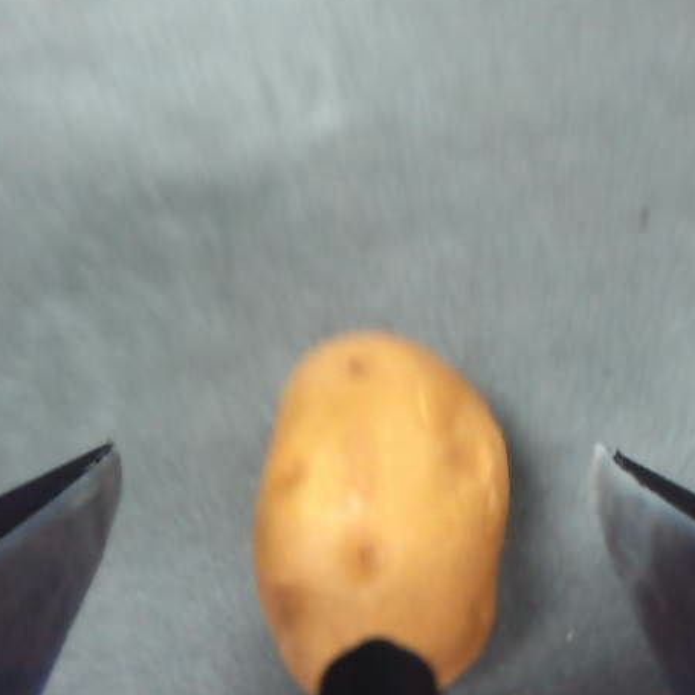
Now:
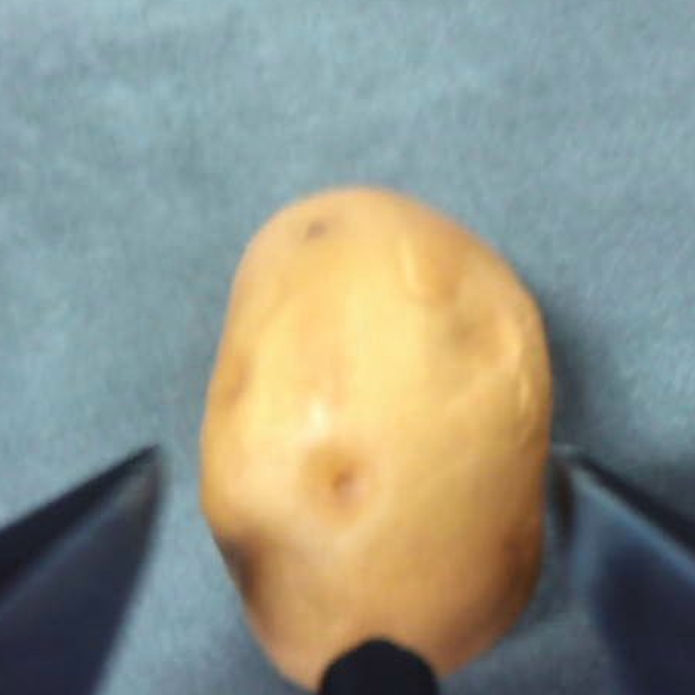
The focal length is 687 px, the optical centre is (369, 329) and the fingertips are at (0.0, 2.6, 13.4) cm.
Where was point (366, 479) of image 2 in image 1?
[384, 553]
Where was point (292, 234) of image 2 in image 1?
[338, 368]
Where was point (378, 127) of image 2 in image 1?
[373, 273]
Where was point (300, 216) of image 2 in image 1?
[342, 354]
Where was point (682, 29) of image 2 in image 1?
[603, 225]
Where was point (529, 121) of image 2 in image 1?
[486, 281]
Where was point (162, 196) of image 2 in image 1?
[201, 309]
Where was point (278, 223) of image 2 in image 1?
[325, 356]
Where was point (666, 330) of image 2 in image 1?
[576, 451]
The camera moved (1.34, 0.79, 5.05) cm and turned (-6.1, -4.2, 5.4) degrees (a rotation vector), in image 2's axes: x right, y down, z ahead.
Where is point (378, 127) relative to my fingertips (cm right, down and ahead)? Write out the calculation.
In image 1: (373, 273)
Lens distortion: small
With the camera's turn undone = (373, 273) rotated by (6.1, 4.2, -5.4) degrees = (415, 196)
Disparity in y = 196 - 127 = 69 px
Pixels from centre = 196 - 329 = -133 px
Depth = (focal length * move down - pixels from centre * move ahead) / disparity = (687 * 0.79 - (-133) * 5.05) / 69 = (542.73 - (-671.65)) / 69 = 1214.38 / 69 = 17.6 cm
Right of the camera = (x - centre x) * depth / focal length = (378 - 369) * 17.6 / 687 = 0.2 cm
Down from the camera = (y - centre y) * depth / focal length = (127 - 329) * 17.6 / 687 = -5.2 cm
From the fingertips = (right, down, depth) - fingertips = (0.2, -5.2, 17.6) - (0.0, 2.6, 13.4) = (0.2, -7.8, 4.2) cm
Between the fingers? no
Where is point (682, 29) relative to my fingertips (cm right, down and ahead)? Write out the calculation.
In image 1: (603, 225)
Lens distortion: small
With the camera's turn undone = (603, 225) rotated by (6.1, 4.2, -5.4) degrees = (652, 119)
Disparity in y = 119 - 29 = 90 px
Pixels from centre = 119 - 329 = -210 px
Depth = (focal length * move down - pixels from centre * move ahead) / disparity = (687 * 0.79 - (-210) * 5.05) / 90 = (542.73 - (-1060.5)) / 90 = 1603.23 / 90 = 17.8 cm
Right of the camera = (x - centre x) * depth / focal length = (682 - 369) * 17.8 / 687 = 8.1 cm
Down from the camera = (y - centre y) * depth / focal length = (29 - 329) * 17.8 / 687 = -7.8 cm
From the fingertips = (right, down, depth) - fingertips = (8.1, -7.8, 17.8) - (0.0, 2.6, 13.4) = (8.1, -10.4, 4.4) cm
Between the fingers? no
